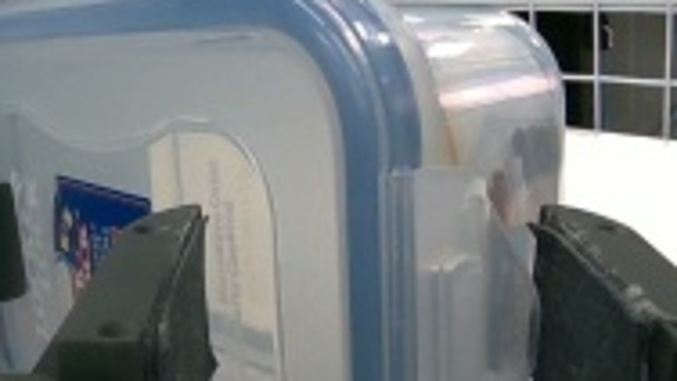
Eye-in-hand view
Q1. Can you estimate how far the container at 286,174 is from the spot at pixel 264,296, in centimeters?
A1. 1.7 cm

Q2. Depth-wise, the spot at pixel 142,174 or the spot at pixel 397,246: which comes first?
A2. The spot at pixel 397,246

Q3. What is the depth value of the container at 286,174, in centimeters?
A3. 9.4 cm

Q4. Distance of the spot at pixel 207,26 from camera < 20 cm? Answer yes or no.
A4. Yes

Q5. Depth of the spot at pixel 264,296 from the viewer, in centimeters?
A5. 10.0 cm

